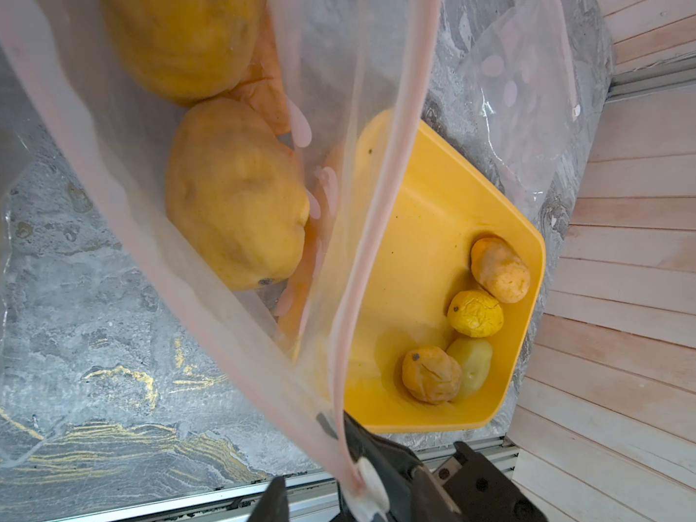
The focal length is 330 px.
<question>Which side edge, left or right, could the yellow potato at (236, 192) reach with the shorter sideways trip?</question>
<answer>left</answer>
<question>Would the centre of the photo get closer to the yellow potato if the yellow potato were nudged slightly rightward?</question>
<answer>yes</answer>
